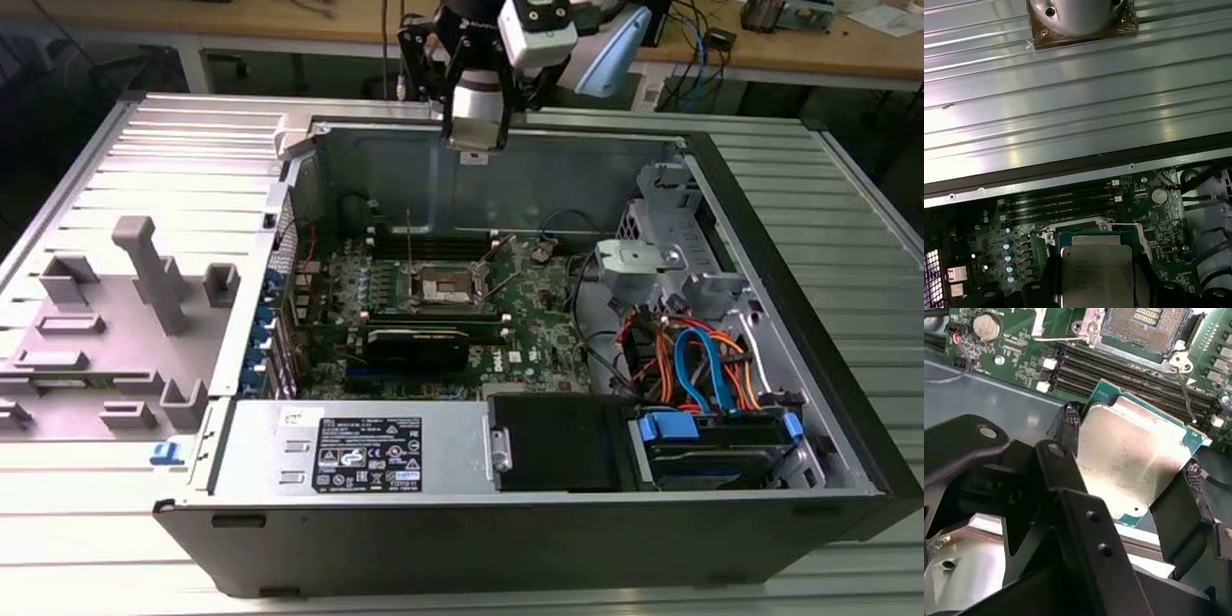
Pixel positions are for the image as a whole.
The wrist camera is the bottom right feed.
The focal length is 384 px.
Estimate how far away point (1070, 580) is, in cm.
7.8
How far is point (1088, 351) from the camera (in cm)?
30.6
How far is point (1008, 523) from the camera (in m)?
0.114
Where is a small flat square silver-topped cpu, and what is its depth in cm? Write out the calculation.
Position in the image: (1126, 460)
Endpoints: (1085, 420), (1166, 486)
Apparent size = √((1166 - 1085)² + (486 - 420)²) = 104 px
True size ≈ 4.2 cm
Depth = focal length · true size / apparent size = 384 · 4.2 / 104 = 15.5 cm
